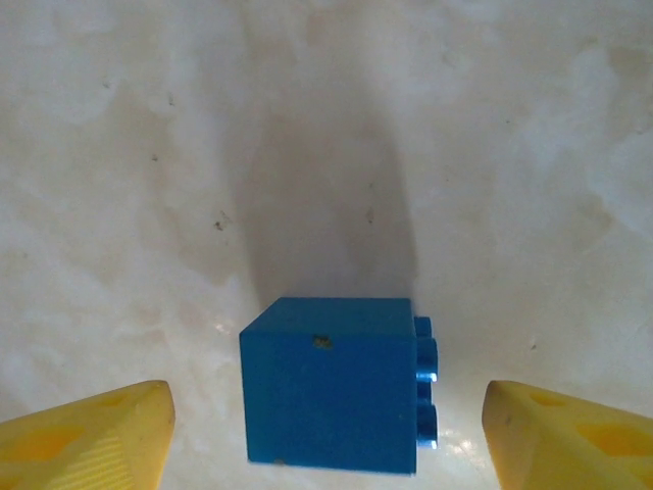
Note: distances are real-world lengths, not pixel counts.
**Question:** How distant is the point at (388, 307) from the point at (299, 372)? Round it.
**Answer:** 3 cm

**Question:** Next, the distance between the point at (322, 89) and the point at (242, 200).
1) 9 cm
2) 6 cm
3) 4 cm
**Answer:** 3

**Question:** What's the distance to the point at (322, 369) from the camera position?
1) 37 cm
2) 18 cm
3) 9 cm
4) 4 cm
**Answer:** 3

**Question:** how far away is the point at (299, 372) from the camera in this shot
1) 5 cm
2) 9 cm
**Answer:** 2

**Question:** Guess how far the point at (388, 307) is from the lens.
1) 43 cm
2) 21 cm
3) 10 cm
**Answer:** 3

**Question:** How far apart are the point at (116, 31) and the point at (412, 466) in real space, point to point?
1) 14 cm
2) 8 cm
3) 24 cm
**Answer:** 1

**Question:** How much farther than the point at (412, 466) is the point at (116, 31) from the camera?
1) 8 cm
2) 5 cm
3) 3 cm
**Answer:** 3

